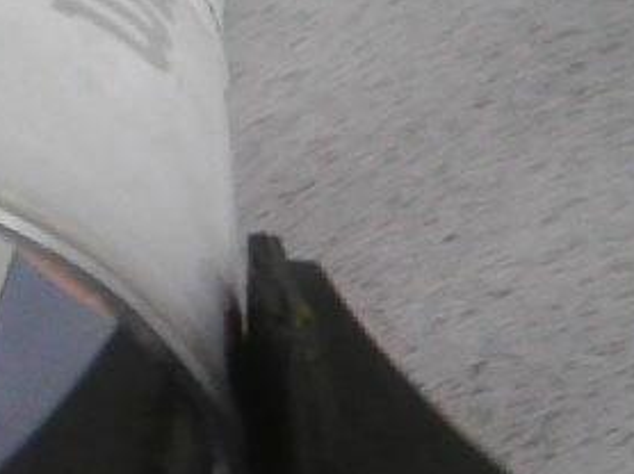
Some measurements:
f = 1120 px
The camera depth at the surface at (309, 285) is 0.12 m.
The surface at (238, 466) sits 0.10 m from the camera.
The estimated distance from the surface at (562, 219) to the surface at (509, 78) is 0.05 m.
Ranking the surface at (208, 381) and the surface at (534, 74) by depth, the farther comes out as the surface at (534, 74).
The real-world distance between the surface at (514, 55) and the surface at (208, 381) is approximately 0.28 m.
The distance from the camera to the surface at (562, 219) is 0.34 m.
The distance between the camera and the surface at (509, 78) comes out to 0.36 m.
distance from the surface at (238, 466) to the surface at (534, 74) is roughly 0.27 m
